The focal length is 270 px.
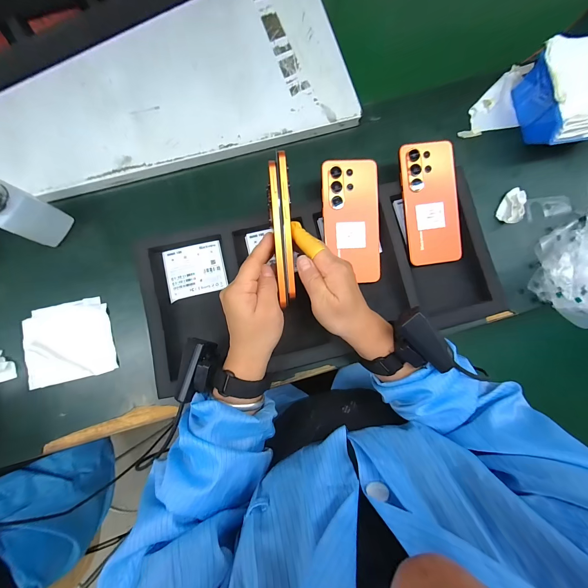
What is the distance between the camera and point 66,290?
1.267 feet

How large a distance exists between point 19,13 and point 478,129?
0.675 m

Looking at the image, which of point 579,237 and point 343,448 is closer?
point 343,448

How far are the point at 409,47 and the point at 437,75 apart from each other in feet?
0.527

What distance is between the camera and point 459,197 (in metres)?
0.385

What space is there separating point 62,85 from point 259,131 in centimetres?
30.1

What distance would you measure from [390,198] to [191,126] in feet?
1.010

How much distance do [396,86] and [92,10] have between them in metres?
1.175

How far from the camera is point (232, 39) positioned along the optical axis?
1.372 ft

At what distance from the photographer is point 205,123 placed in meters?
0.402

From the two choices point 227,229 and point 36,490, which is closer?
point 227,229

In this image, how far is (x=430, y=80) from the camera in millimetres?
1060

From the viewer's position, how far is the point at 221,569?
0.209m

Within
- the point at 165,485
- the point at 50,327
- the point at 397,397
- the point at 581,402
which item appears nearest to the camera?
the point at 165,485

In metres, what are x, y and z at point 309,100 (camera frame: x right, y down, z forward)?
(0.023, -0.291, 0.411)

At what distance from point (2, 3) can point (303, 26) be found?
40.4 centimetres

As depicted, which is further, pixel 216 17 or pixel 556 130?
pixel 216 17

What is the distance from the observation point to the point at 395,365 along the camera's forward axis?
1.008ft

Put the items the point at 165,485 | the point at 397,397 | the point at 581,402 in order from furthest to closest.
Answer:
the point at 581,402, the point at 397,397, the point at 165,485

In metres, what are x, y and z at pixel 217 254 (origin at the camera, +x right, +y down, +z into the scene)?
(-0.110, -0.057, 0.393)

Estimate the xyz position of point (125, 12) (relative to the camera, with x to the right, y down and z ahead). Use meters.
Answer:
(-0.252, -0.421, 0.408)

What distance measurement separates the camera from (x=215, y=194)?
0.410 m

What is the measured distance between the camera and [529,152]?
42.7 cm
